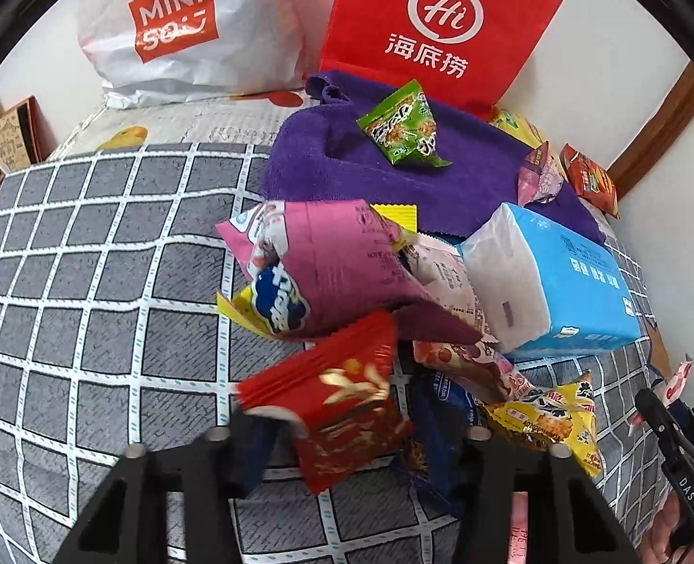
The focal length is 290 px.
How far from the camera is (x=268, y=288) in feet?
0.327

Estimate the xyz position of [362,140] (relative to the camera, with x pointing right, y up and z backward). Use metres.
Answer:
(0.014, 0.126, -0.240)

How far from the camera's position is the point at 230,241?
0.132 m

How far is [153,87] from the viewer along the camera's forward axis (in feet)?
0.685

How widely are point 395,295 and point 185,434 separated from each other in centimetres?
10.4

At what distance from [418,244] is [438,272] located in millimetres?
24

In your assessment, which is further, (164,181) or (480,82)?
(480,82)

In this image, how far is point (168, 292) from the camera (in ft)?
0.421

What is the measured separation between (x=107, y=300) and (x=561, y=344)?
258 mm

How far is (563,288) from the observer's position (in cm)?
12.7

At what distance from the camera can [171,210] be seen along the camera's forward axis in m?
0.154

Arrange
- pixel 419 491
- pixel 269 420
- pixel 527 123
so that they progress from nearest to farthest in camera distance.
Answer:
pixel 269 420, pixel 419 491, pixel 527 123

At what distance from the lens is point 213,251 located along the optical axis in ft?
0.485

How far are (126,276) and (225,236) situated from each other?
0.209 ft

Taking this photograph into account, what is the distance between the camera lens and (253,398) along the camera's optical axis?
0.266ft

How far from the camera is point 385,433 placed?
0.329 ft

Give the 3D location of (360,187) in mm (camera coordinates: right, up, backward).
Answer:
(7, 53, -158)

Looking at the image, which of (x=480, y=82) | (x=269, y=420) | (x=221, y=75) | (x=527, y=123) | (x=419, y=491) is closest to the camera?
(x=269, y=420)

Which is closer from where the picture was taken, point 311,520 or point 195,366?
point 311,520

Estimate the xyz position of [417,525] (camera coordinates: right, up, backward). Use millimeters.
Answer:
(33, -110, -96)

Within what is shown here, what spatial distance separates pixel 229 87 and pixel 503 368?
348 millimetres

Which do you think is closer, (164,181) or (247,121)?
(164,181)

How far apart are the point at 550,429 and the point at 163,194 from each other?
0.825 ft
